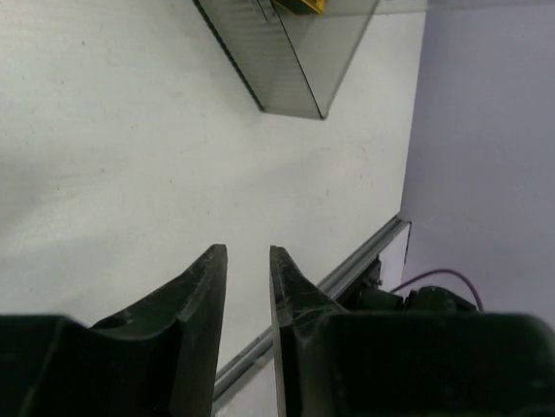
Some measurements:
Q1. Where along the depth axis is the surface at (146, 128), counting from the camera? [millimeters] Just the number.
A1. 196

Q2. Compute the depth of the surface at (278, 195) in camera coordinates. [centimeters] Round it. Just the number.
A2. 33

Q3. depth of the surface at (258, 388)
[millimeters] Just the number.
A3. 358

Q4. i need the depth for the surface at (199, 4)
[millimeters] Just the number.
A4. 210

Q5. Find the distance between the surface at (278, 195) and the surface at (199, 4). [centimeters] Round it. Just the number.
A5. 16

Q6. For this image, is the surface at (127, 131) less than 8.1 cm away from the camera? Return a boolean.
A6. false

